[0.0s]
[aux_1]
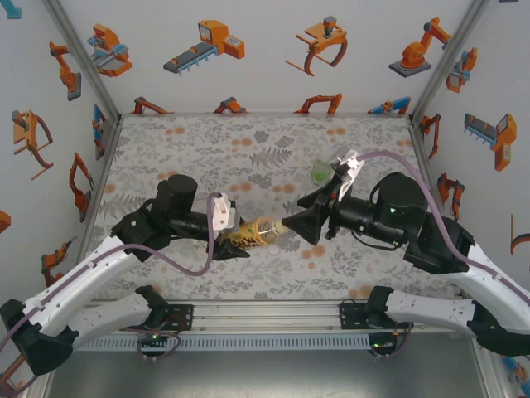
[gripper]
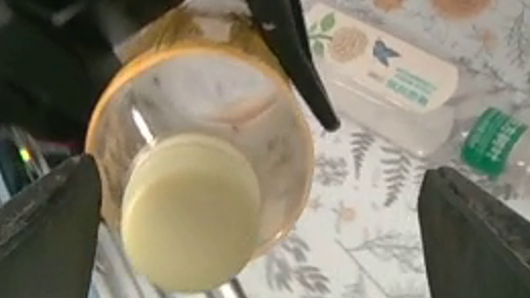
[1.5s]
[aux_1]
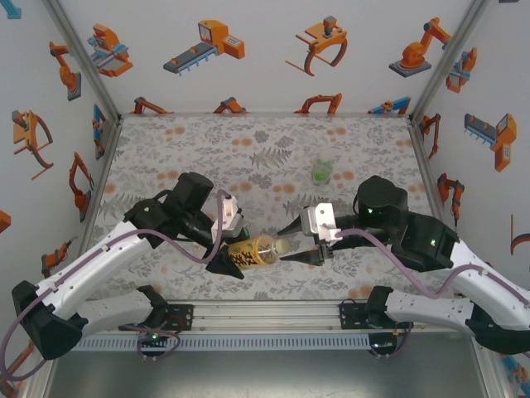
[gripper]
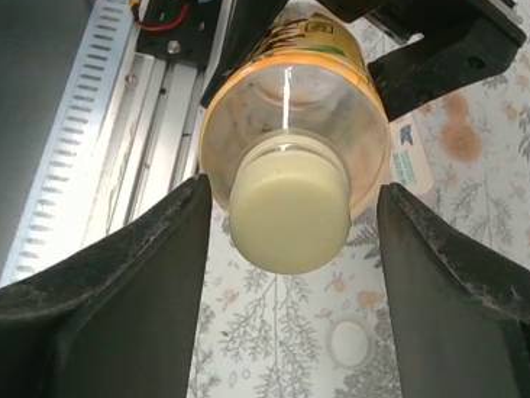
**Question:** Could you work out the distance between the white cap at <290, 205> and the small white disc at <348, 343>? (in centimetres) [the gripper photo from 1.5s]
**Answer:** 38.5

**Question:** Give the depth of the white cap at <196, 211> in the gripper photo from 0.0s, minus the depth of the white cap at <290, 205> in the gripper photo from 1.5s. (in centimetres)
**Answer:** 3.4

